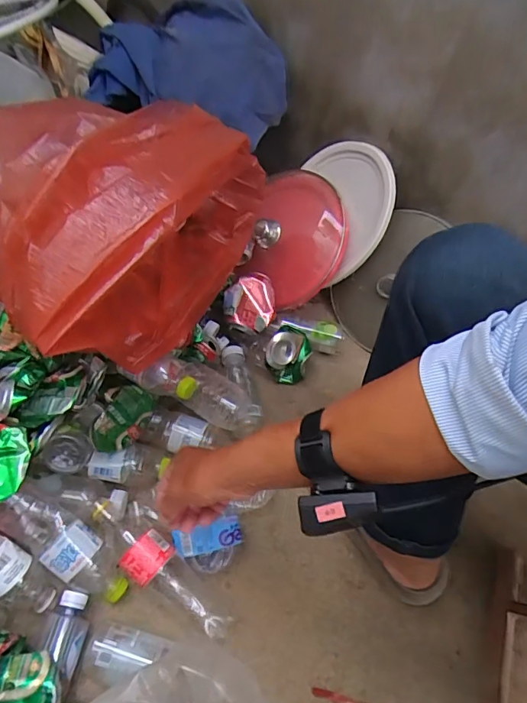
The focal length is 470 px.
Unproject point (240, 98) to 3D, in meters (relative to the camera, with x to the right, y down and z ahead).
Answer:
(-0.043, -0.462, 0.850)

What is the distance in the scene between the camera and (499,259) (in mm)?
362

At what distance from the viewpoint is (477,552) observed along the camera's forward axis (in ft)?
2.30

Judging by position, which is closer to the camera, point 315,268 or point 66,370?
point 66,370

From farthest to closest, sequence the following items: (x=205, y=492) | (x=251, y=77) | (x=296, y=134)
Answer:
(x=296, y=134), (x=251, y=77), (x=205, y=492)

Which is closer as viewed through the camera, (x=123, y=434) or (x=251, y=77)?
(x=123, y=434)

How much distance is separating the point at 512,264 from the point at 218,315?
1.887 ft

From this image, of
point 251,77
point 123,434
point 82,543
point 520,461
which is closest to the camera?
point 520,461

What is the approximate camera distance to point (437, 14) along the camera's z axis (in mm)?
596

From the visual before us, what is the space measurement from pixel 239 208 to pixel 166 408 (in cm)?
35.0

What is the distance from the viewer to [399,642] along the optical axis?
25.00 inches

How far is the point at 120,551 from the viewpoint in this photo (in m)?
0.63

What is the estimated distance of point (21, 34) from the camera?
1044 millimetres

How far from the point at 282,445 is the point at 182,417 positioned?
346 millimetres

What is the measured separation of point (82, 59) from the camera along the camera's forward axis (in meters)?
1.13

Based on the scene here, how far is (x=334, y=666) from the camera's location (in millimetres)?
617

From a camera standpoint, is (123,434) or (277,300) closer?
(123,434)

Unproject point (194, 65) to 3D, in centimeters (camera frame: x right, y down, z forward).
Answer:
(-11.9, -49.4, 80.4)

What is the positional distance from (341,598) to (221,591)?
168 millimetres

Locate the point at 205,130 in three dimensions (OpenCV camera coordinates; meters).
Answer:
(-0.078, -0.301, 0.634)

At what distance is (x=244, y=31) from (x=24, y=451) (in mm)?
733

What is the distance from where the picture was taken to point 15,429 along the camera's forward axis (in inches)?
24.12

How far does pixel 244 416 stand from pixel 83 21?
1.12 meters
